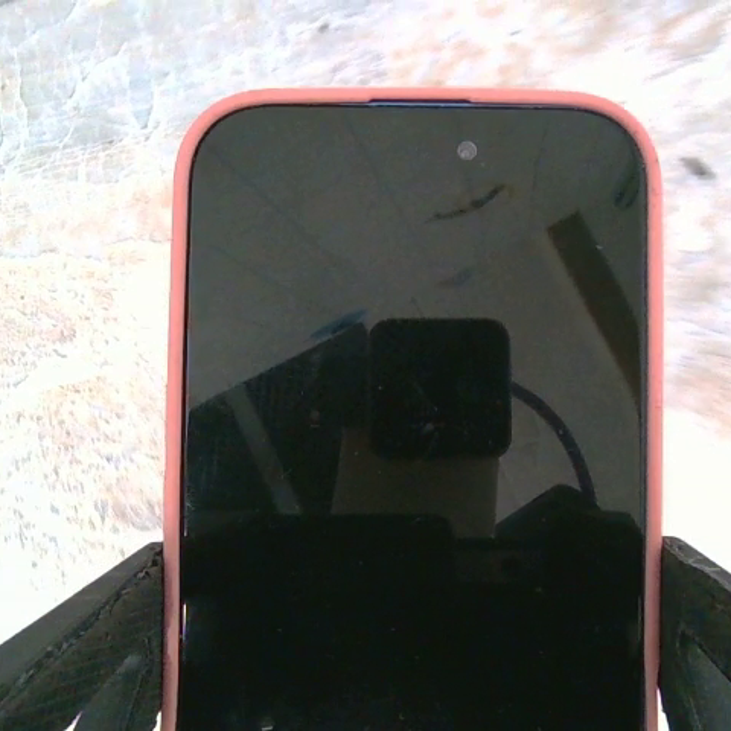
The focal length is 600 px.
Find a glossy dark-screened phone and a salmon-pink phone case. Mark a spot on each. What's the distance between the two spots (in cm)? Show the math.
Glossy dark-screened phone: pixel (413, 494), depth ≈ 8.6 cm
Salmon-pink phone case: pixel (363, 95), depth ≈ 8.9 cm
Difference in the image plane ≈ 5.9 cm
Depth difference = 8.9 - 8.6 = 0.3 cm
Total distance = sqrt(difference in the image plane^2 + depth difference^2) = sqrt(5.9^2 + 0.3^2) = 5.9 cm
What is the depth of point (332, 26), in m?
0.17
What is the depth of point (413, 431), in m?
0.09
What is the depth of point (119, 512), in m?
0.15
